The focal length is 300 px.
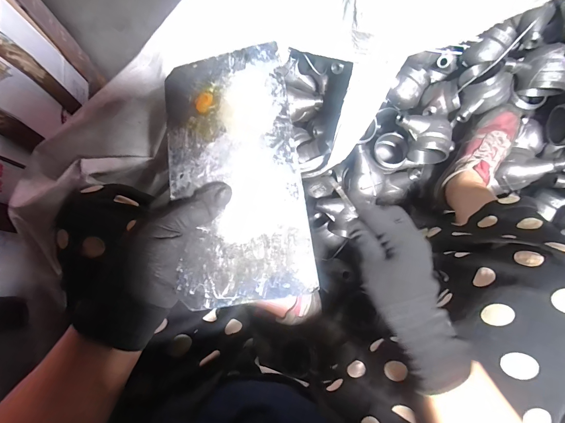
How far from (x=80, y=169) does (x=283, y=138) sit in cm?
30.5

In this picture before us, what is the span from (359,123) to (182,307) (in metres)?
0.429

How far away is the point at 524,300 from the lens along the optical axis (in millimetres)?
282

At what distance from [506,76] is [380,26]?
0.918 ft

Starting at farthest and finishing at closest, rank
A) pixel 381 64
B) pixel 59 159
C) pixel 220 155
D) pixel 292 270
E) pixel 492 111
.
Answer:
pixel 492 111 → pixel 381 64 → pixel 59 159 → pixel 220 155 → pixel 292 270

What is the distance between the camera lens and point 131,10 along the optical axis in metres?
1.446

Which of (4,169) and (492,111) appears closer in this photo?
(4,169)

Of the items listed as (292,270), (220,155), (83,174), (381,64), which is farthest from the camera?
(381,64)

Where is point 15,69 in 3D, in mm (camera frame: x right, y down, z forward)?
(-436, -232, 486)

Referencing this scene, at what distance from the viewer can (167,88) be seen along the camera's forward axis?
300mm

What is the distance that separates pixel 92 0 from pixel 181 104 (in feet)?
4.941

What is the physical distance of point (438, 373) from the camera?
0.245 m

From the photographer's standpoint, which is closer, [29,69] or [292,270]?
[292,270]

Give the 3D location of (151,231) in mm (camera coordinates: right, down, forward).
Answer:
(-104, 16, 237)

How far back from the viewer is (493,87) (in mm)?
572

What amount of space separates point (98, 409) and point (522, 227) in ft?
1.609

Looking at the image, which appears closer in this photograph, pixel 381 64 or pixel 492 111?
pixel 381 64

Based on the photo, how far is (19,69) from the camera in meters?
0.493

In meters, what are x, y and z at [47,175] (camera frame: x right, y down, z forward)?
(-0.348, -0.053, 0.440)

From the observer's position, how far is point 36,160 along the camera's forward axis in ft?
1.408

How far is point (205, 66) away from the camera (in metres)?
0.294

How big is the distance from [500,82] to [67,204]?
2.460ft

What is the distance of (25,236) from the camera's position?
1.332 ft
